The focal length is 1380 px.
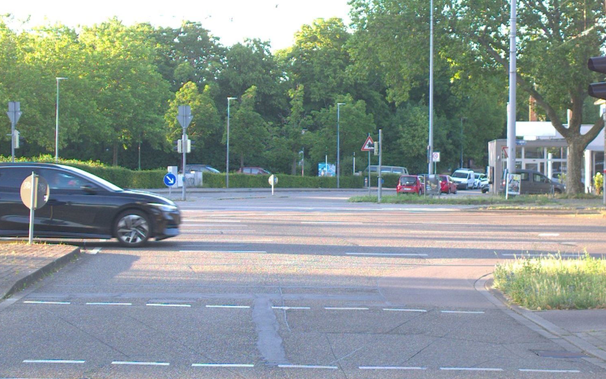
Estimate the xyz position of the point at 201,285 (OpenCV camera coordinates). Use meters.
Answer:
(-1.37, 1.28, 18.60)

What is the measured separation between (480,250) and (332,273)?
6.25 metres

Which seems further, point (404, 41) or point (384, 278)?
point (404, 41)

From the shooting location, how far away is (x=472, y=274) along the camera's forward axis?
2131 cm

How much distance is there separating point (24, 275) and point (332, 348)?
6.44 meters

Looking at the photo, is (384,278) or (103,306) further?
(384,278)

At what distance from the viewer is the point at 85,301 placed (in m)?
16.2

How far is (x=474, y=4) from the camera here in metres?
64.0

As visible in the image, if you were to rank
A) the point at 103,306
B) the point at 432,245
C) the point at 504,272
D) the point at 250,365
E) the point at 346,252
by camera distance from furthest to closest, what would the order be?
the point at 432,245 → the point at 346,252 → the point at 504,272 → the point at 103,306 → the point at 250,365

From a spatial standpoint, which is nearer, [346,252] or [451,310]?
[451,310]

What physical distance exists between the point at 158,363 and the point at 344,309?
16.1 feet

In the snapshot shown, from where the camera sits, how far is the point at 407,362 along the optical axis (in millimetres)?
11974

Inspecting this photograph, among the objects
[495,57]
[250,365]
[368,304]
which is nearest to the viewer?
[250,365]

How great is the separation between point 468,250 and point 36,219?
8206 mm

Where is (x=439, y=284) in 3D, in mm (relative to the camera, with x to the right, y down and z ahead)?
(1964, 1355, 19883)

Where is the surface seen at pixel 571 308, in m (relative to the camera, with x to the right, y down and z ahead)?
(3.20, 1.40, 16.50)

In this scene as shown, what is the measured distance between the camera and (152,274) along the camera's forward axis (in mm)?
19901

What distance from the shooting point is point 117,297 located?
1661 centimetres

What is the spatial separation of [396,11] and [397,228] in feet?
117

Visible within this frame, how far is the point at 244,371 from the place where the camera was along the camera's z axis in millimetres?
11078

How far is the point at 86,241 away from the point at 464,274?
863cm

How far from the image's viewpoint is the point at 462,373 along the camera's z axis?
37.3 ft

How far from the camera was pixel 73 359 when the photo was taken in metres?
11.6
